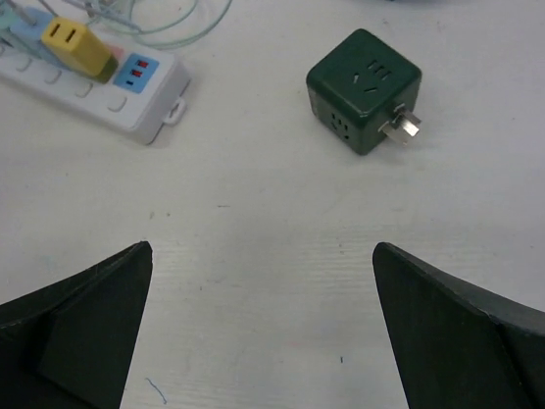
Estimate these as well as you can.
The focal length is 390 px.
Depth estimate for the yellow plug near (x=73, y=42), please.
Seen from the camera, the yellow plug near (x=73, y=42) lies at a depth of 29.3 cm.
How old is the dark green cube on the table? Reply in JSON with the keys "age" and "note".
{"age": null, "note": "I can't tell how old the cube is from a photo."}
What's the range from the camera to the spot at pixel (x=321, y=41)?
The camera's distance to the spot at pixel (x=321, y=41) comes out to 33.3 cm.
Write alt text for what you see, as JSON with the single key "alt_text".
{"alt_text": "A green cube-shaped plug adapter and a white power strip on a pale, marked tabletop, with two dark gripper fingers in the foreground."}
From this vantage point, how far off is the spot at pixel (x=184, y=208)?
The spot at pixel (x=184, y=208) is at a depth of 31.3 cm.
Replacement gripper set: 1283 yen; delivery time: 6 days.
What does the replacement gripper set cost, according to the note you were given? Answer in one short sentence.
The replacement gripper set costs 1283 yen.
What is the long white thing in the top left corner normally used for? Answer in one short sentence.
It's normally used to power several electrical devices from one wall outlet.
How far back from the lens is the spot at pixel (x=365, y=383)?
In camera coordinates, the spot at pixel (x=365, y=383) has a depth of 24.8 cm.
